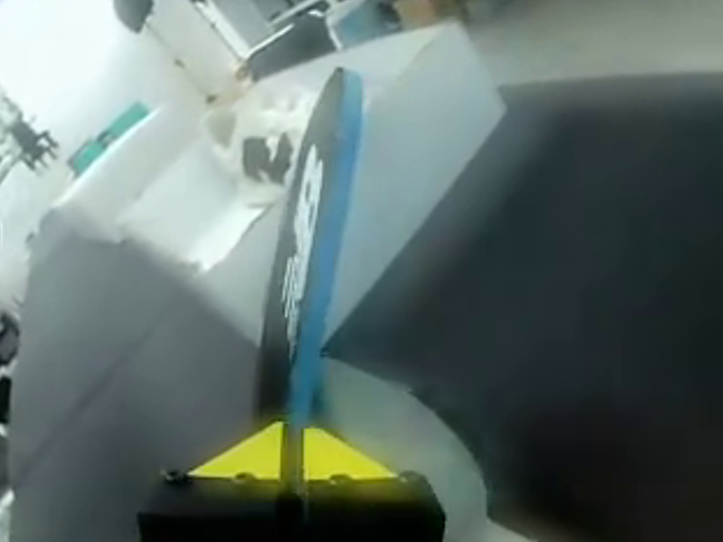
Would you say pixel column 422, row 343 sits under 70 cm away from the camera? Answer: yep
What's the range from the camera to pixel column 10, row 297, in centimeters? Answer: 334.1 cm
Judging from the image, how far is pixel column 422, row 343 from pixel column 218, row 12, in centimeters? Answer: 484.9 cm
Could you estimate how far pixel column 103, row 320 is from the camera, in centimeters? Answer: 63.9 cm
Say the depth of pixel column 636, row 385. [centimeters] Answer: 19.2 cm
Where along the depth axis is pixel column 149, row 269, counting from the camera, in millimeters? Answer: 672 mm
